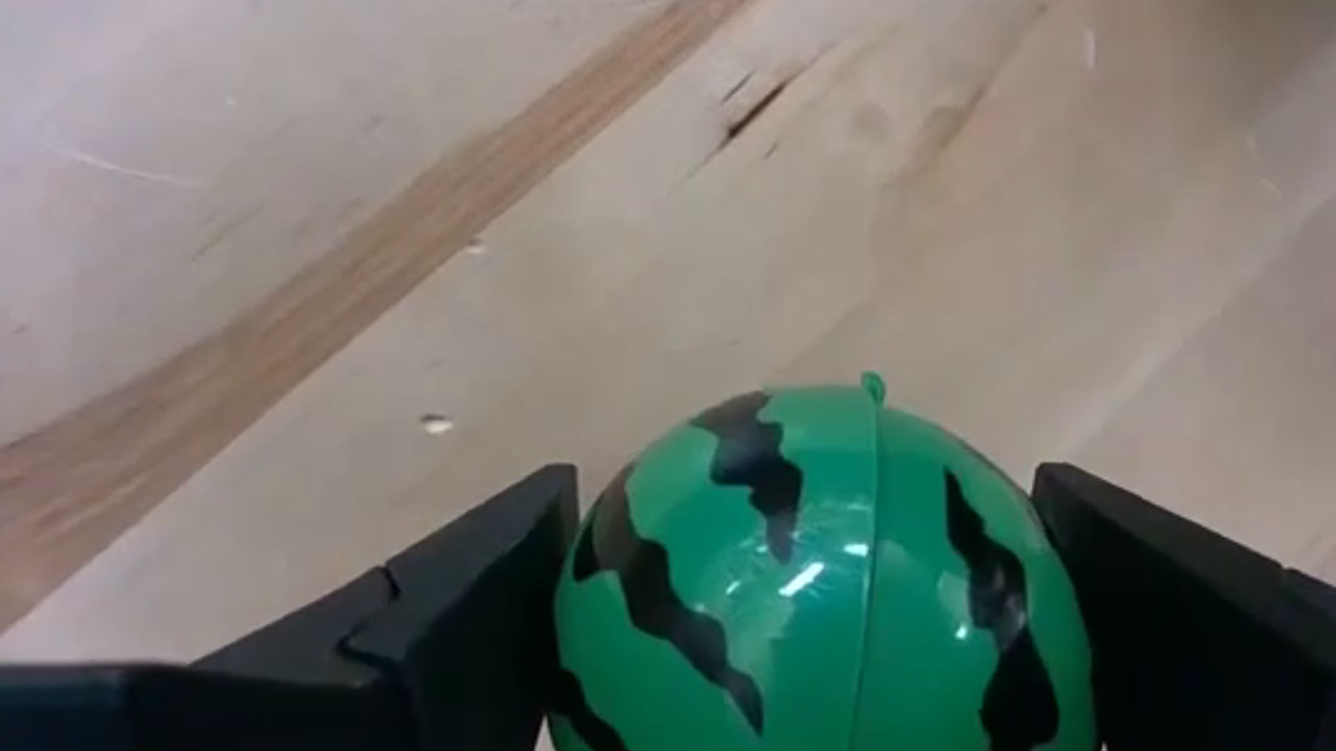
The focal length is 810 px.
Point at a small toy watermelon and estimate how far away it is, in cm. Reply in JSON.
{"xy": [824, 635], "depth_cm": 6.7}
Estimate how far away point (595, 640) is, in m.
0.072
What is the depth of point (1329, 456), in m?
0.147
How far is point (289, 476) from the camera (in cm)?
10.8
